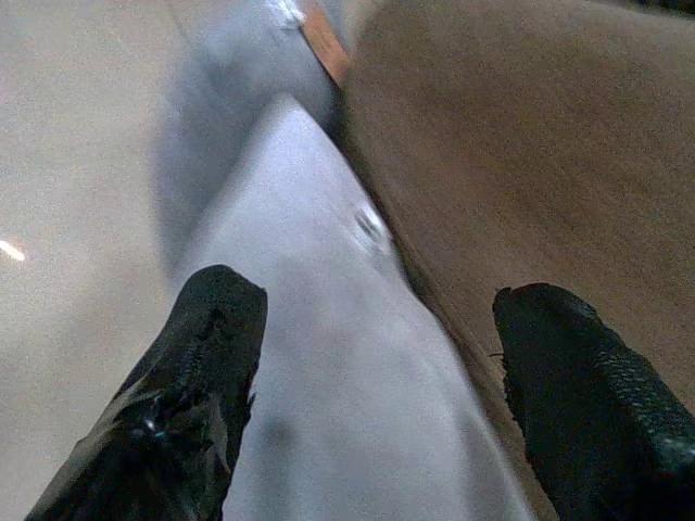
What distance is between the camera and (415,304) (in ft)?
0.655

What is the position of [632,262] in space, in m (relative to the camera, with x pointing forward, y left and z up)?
(0.176, -0.113, -0.001)

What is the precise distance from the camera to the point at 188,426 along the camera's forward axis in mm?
61

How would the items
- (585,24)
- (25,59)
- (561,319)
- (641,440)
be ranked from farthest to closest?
(25,59) → (585,24) → (561,319) → (641,440)

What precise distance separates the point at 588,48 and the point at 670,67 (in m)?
0.047

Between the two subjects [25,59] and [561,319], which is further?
[25,59]

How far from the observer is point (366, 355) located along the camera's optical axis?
0.564 feet

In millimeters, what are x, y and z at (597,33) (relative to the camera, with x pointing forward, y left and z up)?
(280, -158, 144)

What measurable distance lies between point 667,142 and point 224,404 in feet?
0.789

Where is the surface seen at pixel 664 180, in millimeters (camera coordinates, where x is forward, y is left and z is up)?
(200, -142, 35)

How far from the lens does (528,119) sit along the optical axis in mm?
225

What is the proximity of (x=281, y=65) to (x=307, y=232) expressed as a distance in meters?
0.140

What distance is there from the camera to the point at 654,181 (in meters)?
0.199

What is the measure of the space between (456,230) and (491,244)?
0.019m

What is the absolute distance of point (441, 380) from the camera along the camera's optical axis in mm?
166

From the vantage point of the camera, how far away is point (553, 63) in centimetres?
25.3

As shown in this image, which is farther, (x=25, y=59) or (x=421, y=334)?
(x=25, y=59)

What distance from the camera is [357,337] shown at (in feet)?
0.587

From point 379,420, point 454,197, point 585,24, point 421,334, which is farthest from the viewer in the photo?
point 585,24

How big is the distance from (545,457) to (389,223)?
16.6cm

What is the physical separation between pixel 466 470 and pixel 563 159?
148 mm

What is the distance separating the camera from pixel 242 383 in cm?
8.1

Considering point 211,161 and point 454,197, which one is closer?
point 454,197
